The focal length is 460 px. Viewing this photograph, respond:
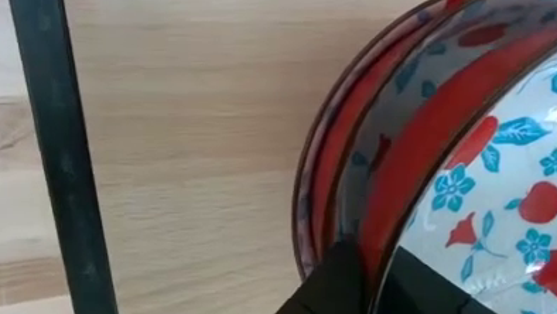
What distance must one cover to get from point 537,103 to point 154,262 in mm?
131

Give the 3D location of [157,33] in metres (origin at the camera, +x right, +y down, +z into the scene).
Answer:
(-0.036, -0.037, 0.144)

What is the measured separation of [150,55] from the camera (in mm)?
145

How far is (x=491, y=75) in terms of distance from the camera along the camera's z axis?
0.280 feet

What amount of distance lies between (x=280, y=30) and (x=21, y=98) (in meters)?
0.19

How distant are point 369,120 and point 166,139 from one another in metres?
0.07

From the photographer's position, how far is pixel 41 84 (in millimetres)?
117

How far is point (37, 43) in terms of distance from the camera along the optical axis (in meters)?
0.11

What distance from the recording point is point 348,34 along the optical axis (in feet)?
0.52

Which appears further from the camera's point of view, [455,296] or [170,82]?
[170,82]

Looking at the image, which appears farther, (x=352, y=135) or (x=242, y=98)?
(x=242, y=98)

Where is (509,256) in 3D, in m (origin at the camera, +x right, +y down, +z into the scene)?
(0.072, 0.031, 0.134)

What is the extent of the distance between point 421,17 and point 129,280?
12.7cm

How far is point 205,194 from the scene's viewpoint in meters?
0.16

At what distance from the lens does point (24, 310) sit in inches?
11.97

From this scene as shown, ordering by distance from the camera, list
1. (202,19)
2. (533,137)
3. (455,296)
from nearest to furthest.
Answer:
(455,296), (533,137), (202,19)

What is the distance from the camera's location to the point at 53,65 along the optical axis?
0.12 metres

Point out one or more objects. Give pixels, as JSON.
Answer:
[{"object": "bowl beneath", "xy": [331, 166]}]
